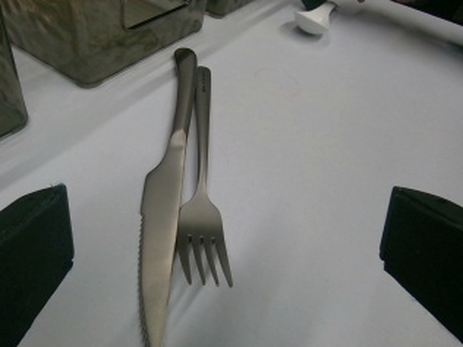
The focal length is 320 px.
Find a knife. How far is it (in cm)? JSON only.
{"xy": [164, 179], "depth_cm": 18.1}
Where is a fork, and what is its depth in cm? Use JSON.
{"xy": [201, 226], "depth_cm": 16.4}
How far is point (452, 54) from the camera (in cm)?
38.0
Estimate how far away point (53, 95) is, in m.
0.21
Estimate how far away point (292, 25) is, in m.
0.35
